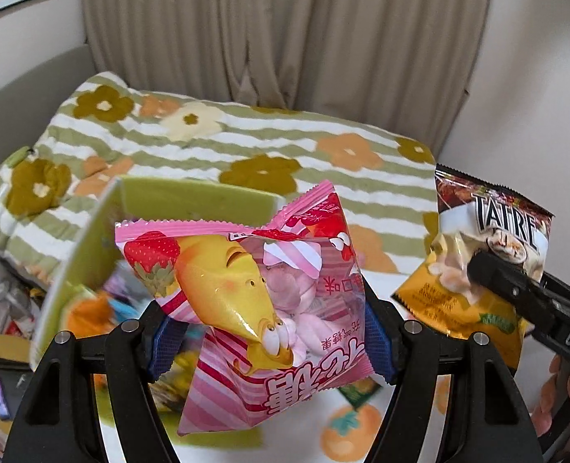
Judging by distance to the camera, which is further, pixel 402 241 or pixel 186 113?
pixel 186 113

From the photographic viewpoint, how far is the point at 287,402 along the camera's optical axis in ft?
0.315

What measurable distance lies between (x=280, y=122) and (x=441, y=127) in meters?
0.913

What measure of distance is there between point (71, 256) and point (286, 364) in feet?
0.977

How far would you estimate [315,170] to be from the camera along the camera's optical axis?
92.6cm

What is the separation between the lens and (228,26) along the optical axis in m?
0.855

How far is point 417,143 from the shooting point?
1.172m

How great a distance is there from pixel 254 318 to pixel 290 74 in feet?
4.238

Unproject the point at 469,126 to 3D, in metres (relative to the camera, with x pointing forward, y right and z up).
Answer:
(0.954, 0.945, 0.509)

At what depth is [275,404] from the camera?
94 mm

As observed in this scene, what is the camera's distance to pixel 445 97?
1.018 meters

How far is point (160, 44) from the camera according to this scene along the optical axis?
93.2cm

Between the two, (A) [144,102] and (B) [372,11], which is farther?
(A) [144,102]

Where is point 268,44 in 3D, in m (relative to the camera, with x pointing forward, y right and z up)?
(0.927, -0.066, 0.848)

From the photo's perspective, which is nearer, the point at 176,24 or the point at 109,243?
the point at 109,243

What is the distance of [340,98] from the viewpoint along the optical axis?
3.883 ft

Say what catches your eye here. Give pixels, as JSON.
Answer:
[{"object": "chip bag", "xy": [491, 247]}]

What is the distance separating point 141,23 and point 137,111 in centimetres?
50.3
